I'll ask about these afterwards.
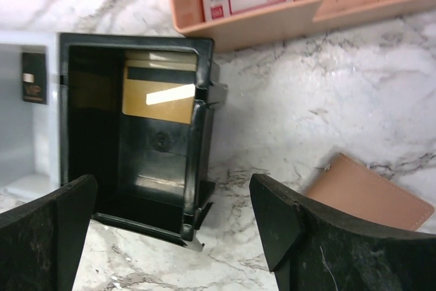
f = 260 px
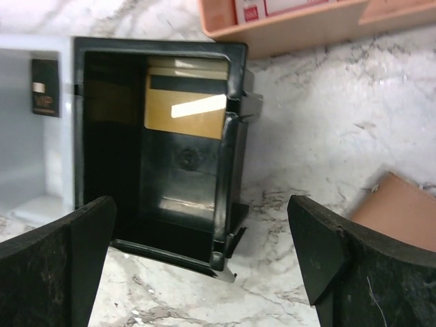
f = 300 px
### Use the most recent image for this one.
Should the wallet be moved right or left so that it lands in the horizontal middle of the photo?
left

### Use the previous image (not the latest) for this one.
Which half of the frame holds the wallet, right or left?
right

